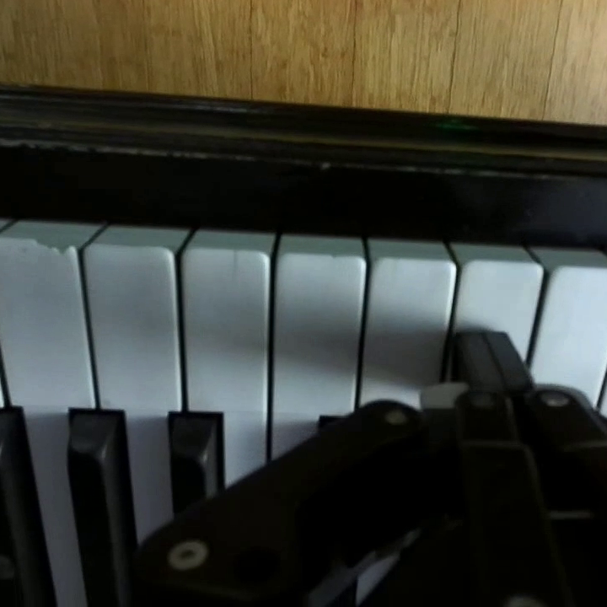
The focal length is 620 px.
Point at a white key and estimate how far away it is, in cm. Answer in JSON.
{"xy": [224, 255], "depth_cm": 15.4}
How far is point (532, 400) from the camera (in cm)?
12.8
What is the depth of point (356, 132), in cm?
18.8
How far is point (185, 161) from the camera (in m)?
0.163
